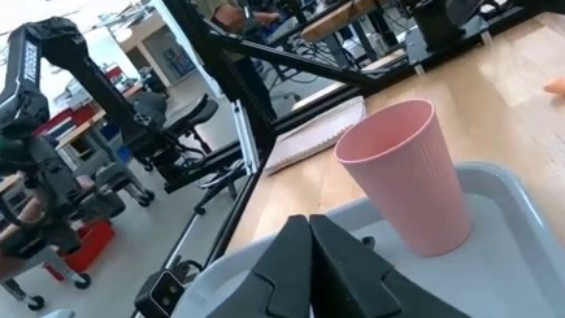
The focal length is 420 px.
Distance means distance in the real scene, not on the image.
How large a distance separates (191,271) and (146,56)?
200.00 inches

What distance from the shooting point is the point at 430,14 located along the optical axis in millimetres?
670

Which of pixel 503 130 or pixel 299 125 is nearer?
pixel 503 130

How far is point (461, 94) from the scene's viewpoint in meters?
0.56

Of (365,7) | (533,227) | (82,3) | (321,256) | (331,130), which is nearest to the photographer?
(321,256)

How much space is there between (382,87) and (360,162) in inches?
18.73

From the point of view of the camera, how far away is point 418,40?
2.476 ft

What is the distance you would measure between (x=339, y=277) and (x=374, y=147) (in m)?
0.29

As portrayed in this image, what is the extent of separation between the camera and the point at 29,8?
4945 mm

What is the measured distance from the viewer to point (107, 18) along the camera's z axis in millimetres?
5174

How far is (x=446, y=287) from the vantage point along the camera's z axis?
0.31 m

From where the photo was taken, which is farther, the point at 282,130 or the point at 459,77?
the point at 282,130

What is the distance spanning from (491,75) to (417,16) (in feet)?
0.59

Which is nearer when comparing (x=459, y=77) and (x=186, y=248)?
(x=459, y=77)

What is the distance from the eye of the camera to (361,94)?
758 millimetres

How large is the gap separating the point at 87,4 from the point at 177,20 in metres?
5.18

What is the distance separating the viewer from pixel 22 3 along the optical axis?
491.1cm

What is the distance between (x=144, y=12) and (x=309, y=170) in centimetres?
528.7

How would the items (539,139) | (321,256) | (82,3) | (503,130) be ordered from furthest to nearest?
(82,3), (503,130), (539,139), (321,256)

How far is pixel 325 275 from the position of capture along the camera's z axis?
0.265ft

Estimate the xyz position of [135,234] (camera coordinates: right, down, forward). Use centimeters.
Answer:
(-132.1, 67.8, 374.1)

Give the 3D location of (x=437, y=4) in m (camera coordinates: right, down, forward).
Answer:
(0.242, -0.242, 0.660)

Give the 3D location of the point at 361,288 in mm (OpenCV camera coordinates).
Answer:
(12, 20, 66)
